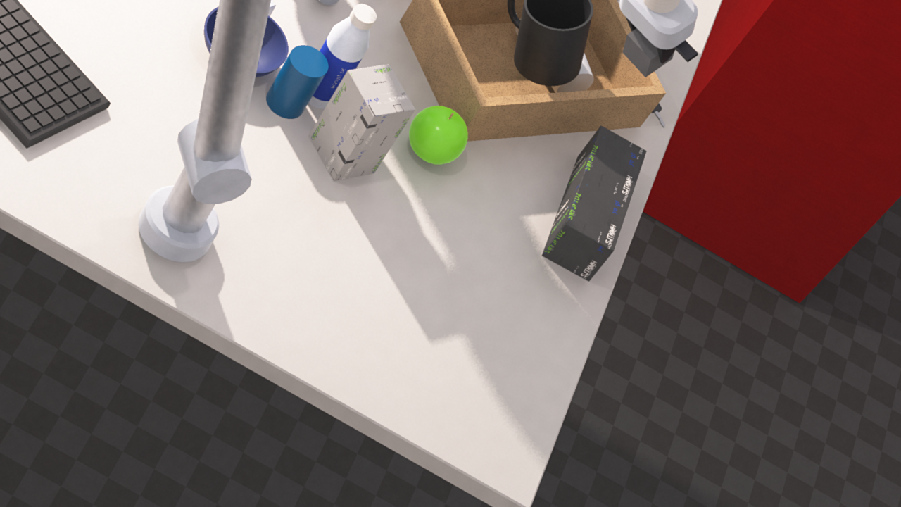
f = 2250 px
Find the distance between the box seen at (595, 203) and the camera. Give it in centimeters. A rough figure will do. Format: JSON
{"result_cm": 284}
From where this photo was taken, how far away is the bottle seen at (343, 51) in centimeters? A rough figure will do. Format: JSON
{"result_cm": 275}
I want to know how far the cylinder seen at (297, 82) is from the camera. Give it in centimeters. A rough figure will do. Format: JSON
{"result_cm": 275}
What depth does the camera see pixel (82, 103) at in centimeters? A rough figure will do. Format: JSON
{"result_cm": 265}
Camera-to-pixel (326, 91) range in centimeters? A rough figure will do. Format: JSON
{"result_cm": 280}
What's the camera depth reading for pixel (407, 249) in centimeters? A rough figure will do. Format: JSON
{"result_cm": 275}
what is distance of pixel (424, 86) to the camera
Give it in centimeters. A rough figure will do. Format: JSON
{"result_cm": 293}
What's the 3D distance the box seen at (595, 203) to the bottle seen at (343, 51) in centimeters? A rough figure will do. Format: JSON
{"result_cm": 37}
